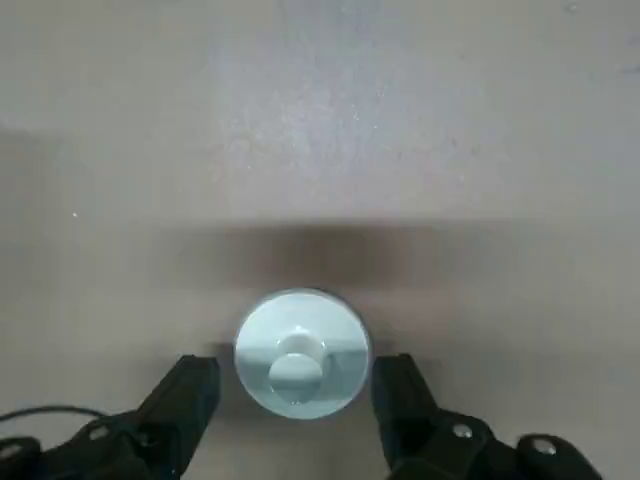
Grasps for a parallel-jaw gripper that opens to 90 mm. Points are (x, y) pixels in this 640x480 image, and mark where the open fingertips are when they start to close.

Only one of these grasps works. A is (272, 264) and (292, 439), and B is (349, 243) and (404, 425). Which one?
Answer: A

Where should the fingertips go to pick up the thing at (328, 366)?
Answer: [[213, 333], [391, 374]]

